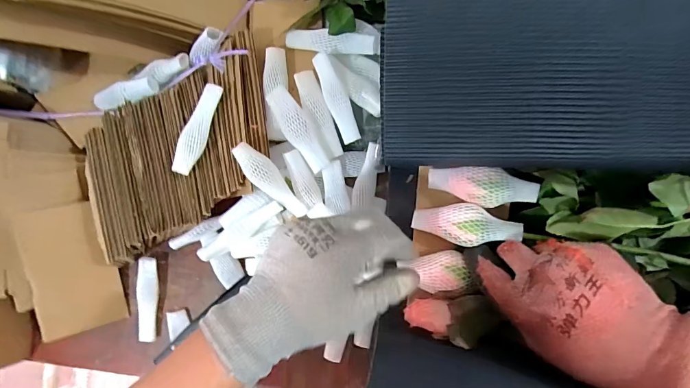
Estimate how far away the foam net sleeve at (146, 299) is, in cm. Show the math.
Opposite edges: (147, 256), (147, 342)
Physical size ≈ 9.6 cm
Apparent size = 342 − 256 = 86 px
Focal length ≈ 380 px
Distance = focal length × physical size ÷ apparent size = 380 × 9.6 ÷ 86 = 42.4 cm
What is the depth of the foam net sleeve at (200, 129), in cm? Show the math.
Opposite edges: (211, 83), (181, 174)
Physical size ≈ 9.2 cm
Apparent size = √((211 − 181)² + (174 − 83)²) = 96 px
Distance = focal length × physical size ÷ apparent size = 380 × 9.2 ÷ 96 = 36.4 cm
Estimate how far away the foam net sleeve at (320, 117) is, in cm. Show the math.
Opposite edges: (301, 71), (336, 157)
Physical size ≈ 9.3 cm
Apparent size = √((336 − 301)² + (157 − 71)²) = 93 px
Distance = focal length × physical size ÷ apparent size = 380 × 9.3 ÷ 93 = 38.0 cm
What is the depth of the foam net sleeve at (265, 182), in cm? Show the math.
Opposite edges: (235, 145), (305, 215)
Physical size ≈ 9.4 cm
Apparent size = √((305 − 235)² + (215 − 145)²) = 99 px
Distance = focal length × physical size ÷ apparent size = 380 × 9.4 ÷ 99 = 36.1 cm
